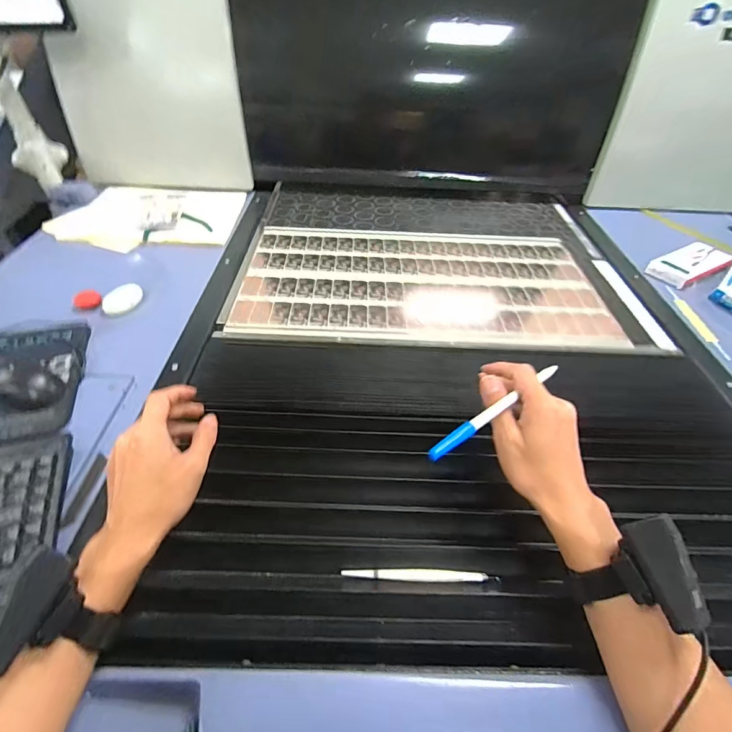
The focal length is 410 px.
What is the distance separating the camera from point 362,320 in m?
0.644

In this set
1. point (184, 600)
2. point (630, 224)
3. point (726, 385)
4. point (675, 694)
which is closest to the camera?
point (675, 694)

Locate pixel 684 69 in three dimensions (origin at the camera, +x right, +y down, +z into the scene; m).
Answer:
(0.634, -0.590, 0.815)

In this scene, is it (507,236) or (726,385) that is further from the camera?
(507,236)

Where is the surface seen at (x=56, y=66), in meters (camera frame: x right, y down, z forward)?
(-0.601, -0.583, 0.796)

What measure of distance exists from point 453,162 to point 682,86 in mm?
812

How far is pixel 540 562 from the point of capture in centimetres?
37.5

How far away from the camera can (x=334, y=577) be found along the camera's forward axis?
1.281 feet

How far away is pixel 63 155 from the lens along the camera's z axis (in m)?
0.893

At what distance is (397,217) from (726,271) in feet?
2.052

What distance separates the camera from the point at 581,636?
33.3 centimetres

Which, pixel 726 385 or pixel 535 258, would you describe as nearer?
pixel 726 385

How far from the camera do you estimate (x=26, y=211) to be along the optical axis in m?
1.350

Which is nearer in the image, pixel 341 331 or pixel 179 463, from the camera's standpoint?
pixel 179 463

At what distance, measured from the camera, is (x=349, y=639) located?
14.42 inches

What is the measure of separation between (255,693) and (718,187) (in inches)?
48.96

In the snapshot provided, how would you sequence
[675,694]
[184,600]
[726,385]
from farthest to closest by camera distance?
[726,385] > [184,600] > [675,694]

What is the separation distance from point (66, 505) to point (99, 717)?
0.612 feet

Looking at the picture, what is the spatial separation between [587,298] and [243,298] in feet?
1.930

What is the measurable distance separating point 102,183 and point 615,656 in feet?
3.917

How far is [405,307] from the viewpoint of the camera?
2.195 ft

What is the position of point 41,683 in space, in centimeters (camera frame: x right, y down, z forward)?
(-21.5, 21.0, 27.1)

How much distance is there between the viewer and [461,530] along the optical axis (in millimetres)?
419
